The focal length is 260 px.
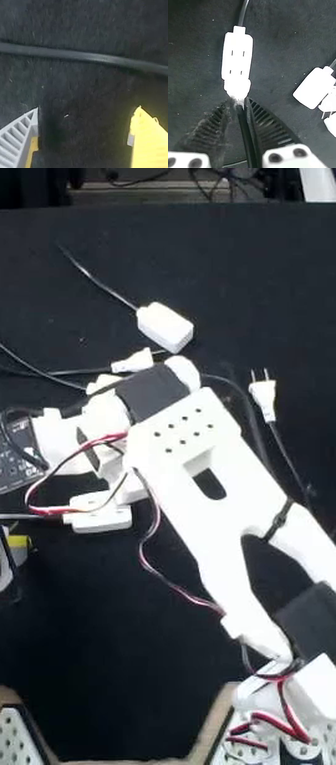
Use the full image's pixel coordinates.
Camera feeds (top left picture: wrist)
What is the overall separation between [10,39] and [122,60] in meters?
0.057

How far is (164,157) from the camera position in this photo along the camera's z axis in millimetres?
94

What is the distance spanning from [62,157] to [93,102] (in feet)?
0.105

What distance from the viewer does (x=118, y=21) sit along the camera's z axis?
0.427 ft

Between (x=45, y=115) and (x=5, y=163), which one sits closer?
(x=5, y=163)

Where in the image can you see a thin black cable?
(63, 54)

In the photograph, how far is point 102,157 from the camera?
135mm

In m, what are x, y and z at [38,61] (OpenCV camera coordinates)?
(-0.023, -0.011, 0.127)

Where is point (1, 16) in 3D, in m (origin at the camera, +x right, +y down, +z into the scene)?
(-0.040, -0.033, 0.123)

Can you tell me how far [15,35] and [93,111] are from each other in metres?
0.054

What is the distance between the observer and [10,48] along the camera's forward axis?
12.4 centimetres

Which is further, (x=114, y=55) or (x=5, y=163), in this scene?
(x=114, y=55)

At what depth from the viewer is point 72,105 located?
0.429ft

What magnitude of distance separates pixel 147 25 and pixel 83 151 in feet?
0.237

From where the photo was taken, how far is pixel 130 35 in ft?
0.432

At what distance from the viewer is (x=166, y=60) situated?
0.443 ft

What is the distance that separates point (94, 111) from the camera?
0.434 ft
